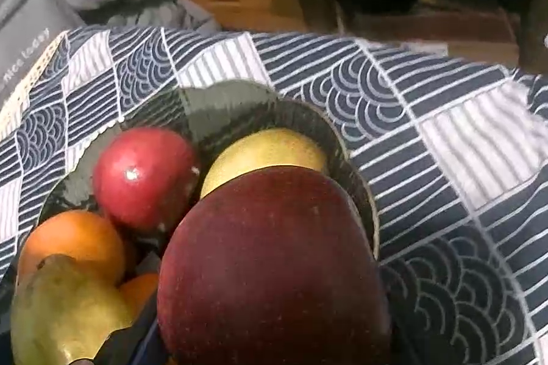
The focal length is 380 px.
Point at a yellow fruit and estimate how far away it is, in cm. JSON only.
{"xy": [270, 147], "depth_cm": 17.9}
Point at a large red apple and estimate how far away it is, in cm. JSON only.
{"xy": [270, 295], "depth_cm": 7.6}
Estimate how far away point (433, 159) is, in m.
0.199
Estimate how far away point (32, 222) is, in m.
0.312
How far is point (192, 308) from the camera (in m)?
0.084
